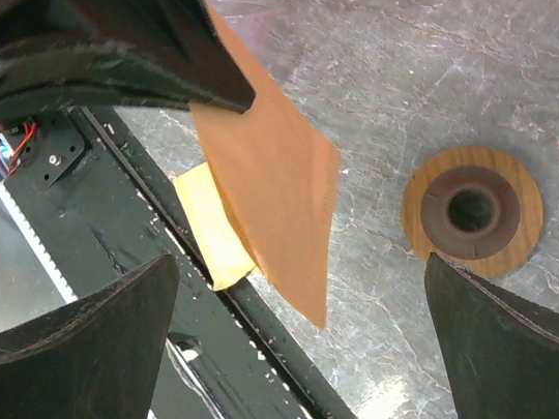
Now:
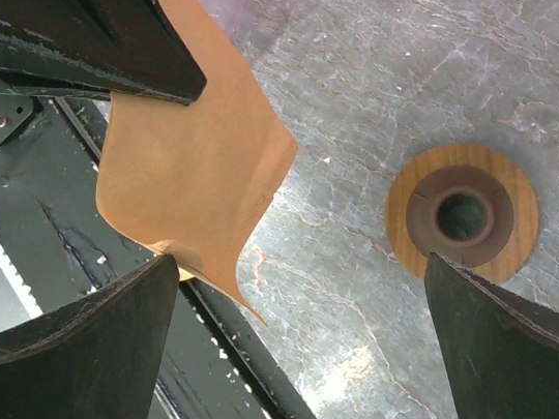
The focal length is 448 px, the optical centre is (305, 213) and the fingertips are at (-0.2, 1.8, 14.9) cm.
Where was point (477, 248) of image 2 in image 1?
[488, 239]
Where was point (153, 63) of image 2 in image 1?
[217, 79]
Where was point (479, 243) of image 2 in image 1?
[490, 234]
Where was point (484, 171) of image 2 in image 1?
[489, 169]
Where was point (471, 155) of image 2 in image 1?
[476, 156]
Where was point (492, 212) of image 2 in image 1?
[498, 205]
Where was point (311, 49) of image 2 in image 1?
[325, 75]
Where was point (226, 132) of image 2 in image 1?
[279, 138]
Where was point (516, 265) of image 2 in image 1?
[526, 253]
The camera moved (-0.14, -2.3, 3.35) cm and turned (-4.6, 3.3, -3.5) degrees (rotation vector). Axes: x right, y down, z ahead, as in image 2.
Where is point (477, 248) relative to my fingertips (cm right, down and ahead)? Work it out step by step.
Match in image 1: (488, 239)
Lens distortion: small
With the camera's turn undone = (488, 239) rotated by (4.6, -3.3, 3.5) degrees = (457, 213)
Parallax in y = 213 − 248 = -35 px
Pixels from centre = 213 − 213 = 0 px
Depth = (focal length × move down − pixels from centre × move ahead) ÷ parallax = (448 × (-2.3) − 0 × 3.35) ÷ (-35) = (-1030.4 − 0) ÷ (-35) = -1030.4 ÷ (-35) = 29.4 cm
Right of the camera ≈ 11.4 cm
Down from the camera ≈ 2.4 cm
Offset = (right, down, depth) − fingertips = (11.4, 2.4, 29.4) − (-0.2, 1.8, 14.9) = (11.6, 0.6, 14.5) cm
If I closed now, would that point be between the fingertips? no
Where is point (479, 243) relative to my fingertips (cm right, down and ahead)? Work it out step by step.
Match in image 1: (490, 234)
Lens distortion: small
With the camera's turn undone = (490, 234) rotated by (4.6, -3.3, 3.5) degrees = (460, 208)
Parallax in y = 208 − 243 = -35 px
Pixels from centre = 208 − 213 = -5 px
Depth = (focal length × move down − pixels from centre × move ahead) ÷ parallax = (448 × (-2.3) − (-5) × 3.35) ÷ (-35) = (-1030.4 − (-16.75)) ÷ (-35) = -1013.65 ÷ (-35) = 29.0 cm
Right of the camera = (x − centre x) × depth ÷ focal length = (479 − 305) × 29.0 ÷ 448 = 11.3 cm
Down from the camera = (y − centre y) × depth ÷ focal length = (243 − 213) × 29.0 ÷ 448 = 1.9 cm
Offset = (right, down, depth) − fingertips = (11.3, 1.9, 29.0) − (-0.2, 1.8, 14.9) = (11.5, 0.1, 14.1) cm
If I closed now, would that point be between the fingertips? no
